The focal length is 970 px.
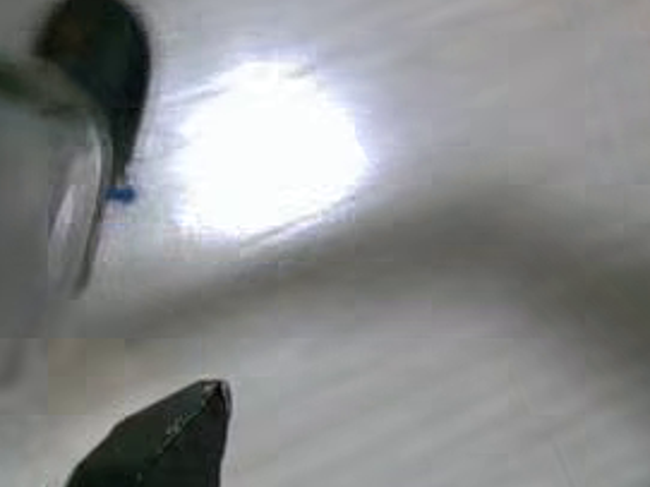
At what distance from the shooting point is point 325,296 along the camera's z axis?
605 millimetres

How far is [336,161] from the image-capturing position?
1.945 ft

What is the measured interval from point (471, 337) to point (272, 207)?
148 mm

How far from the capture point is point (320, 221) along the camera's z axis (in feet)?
1.965

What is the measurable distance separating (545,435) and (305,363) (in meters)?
0.165

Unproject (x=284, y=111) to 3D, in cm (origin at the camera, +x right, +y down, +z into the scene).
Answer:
(-2.3, -7.8, 58.6)

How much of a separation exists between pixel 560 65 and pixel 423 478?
273 mm

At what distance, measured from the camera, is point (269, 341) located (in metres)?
0.600

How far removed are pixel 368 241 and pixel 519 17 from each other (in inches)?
6.41

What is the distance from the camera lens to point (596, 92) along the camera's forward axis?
58.1cm

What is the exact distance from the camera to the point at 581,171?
592mm

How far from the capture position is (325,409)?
60.7cm

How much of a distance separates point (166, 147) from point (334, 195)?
10.2 centimetres

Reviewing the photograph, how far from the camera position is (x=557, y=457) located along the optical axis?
2.051 ft

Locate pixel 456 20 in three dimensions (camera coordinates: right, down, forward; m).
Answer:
(0.080, -0.133, 0.584)

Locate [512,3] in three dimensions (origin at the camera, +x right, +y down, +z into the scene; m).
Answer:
(0.112, -0.143, 0.578)

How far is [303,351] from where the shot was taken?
1.976 ft
